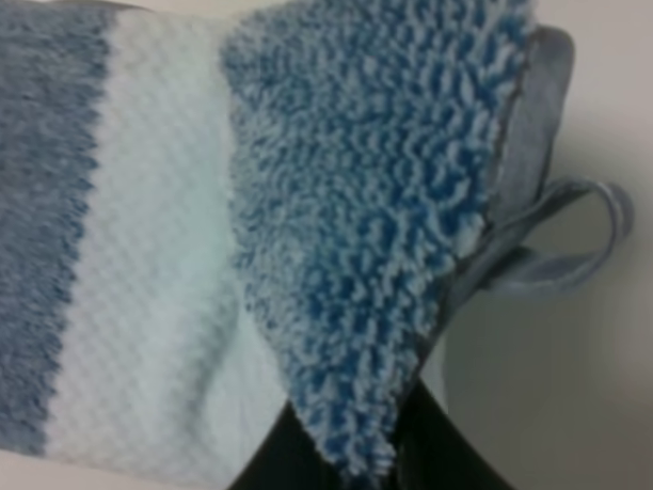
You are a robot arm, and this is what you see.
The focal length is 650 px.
The spot at <608, 14> lies at roughly 25 centimetres from the camera.
The vector from the spot at <607, 101> to the spot at <585, 56> has a length of 2 centimetres.
The picture puts the spot at <641, 382> at a depth of 26 centimetres.
By my estimate, the spot at <562, 348> is 26 centimetres from the camera.
From the lens, the spot at <511, 376> is about 26 centimetres away.
The depth at the spot at <585, 56> is 25 centimetres.
The distance of the spot at <652, 182> from the spot at <641, 382> is about 8 centimetres.
